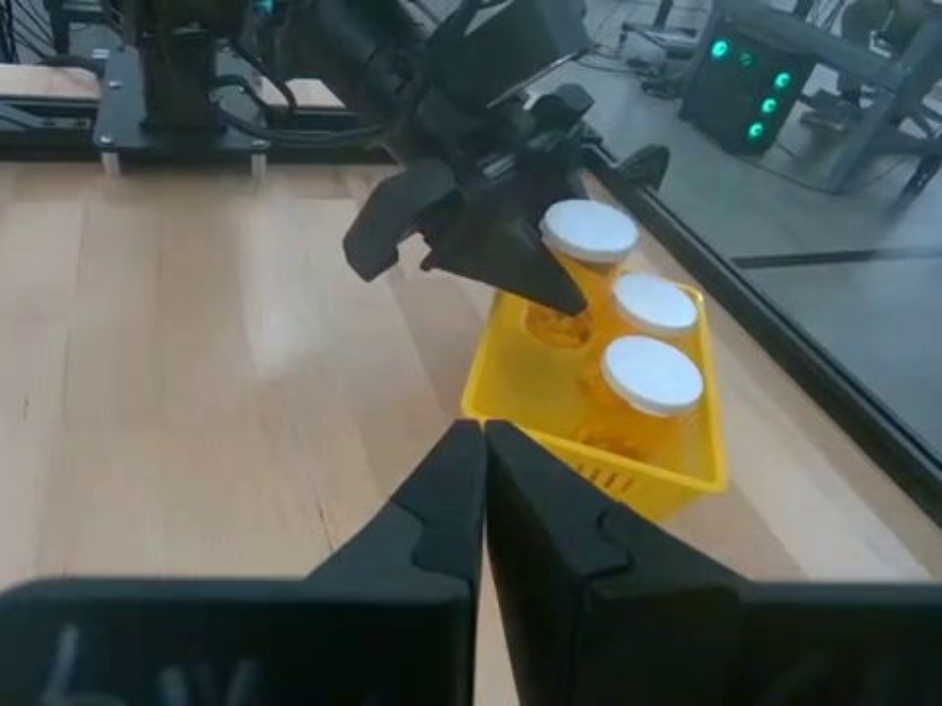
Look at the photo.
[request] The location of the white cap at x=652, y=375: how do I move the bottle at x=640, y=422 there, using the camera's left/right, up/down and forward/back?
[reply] Right by 0.6 cm, up by 2.1 cm and forward by 0.1 cm.
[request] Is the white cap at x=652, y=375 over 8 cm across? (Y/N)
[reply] N.
